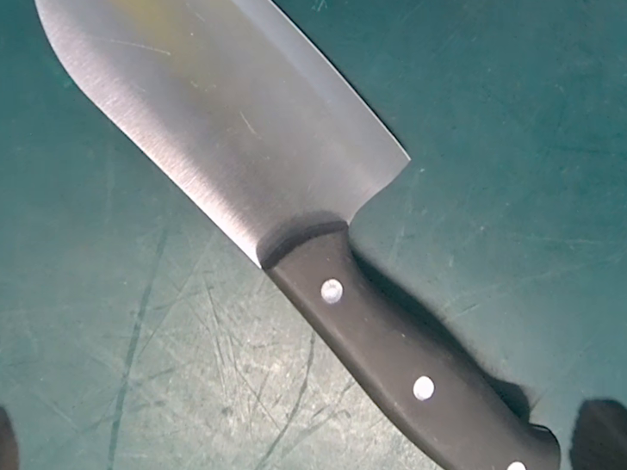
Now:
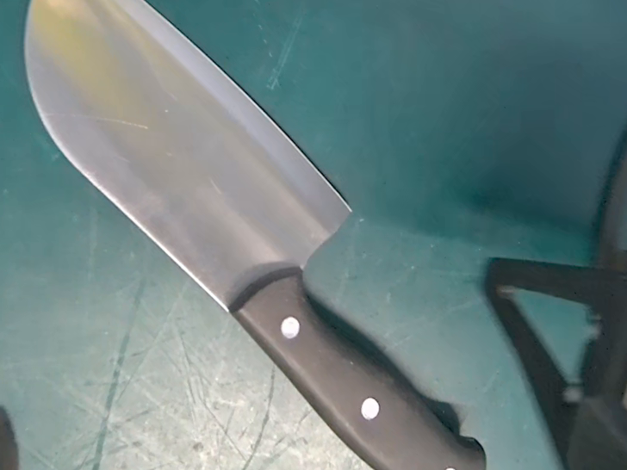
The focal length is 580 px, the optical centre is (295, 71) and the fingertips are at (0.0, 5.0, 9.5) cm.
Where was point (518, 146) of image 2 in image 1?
[623, 88]
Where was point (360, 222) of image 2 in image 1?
[420, 172]
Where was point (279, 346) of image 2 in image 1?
[319, 312]
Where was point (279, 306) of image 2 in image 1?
[319, 266]
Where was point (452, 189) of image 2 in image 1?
[536, 138]
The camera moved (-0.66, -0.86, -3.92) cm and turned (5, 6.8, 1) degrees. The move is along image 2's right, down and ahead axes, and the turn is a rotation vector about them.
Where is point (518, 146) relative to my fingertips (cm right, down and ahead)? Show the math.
In image 1: (623, 88)
Lens distortion: small
Corrected for the turn = (623, 88) rotated by (-5, -6.8, -1) degrees = (540, 132)
Disparity in x = 540 - 518 = 22 px
Pixels from centre = 540 - 295 = 245 px
Depth = (focal length · move right - pixels from centre · move ahead) / disparity = (580 · (-0.66) - 245 · (-3.92)) / 22 = (-382.8 - (-960.4)) / 22 = 577.6 / 22 = 26.3 cm
Right of the camera ≈ 10.1 cm
Down from the camera ≈ 3.2 cm
Offset = (right, down, depth) - fingertips = (10.1, 3.2, 26.3) - (0.0, 5.0, 9.5) = (10.1, -1.8, 16.8) cm
Would the fingertips close on that exact spot? no
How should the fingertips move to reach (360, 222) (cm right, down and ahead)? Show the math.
In image 1: (420, 172)
Lens distortion: small
Corrected for the turn = (420, 172) rotated by (-5, -6.8, -1) degrees = (353, 221)
Disparity in x = 353 - 360 = -7 px, too small to triangulate
Estimated depth ≈ 24.9 cm
Right of the camera ≈ 2.8 cm
Down from the camera ≈ 6.0 cm
Offset = (right, down, depth) - fingertips = (2.8, 6.0, 24.9) - (0.0, 5.0, 9.5) = (2.8, 1.0, 15.4) cm
Would the fingertips close on that exact spot? no
